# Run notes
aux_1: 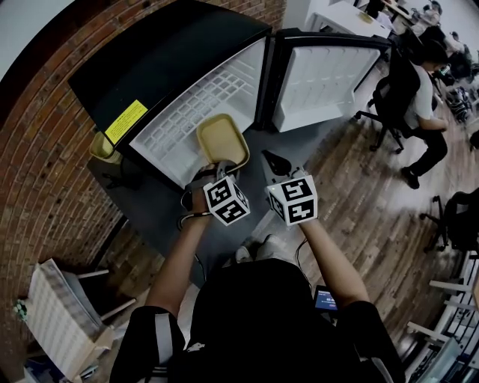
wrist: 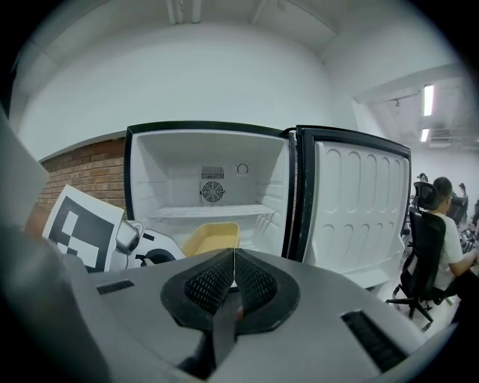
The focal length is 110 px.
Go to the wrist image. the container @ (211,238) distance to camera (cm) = 27.0
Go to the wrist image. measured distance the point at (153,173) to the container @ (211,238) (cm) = 25.1
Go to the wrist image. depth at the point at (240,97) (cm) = 63.0
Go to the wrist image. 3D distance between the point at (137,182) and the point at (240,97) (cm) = 78.5
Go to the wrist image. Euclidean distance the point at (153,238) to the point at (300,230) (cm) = 28.9
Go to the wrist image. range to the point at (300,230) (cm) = 24.1
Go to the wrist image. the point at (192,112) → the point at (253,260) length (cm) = 78.0
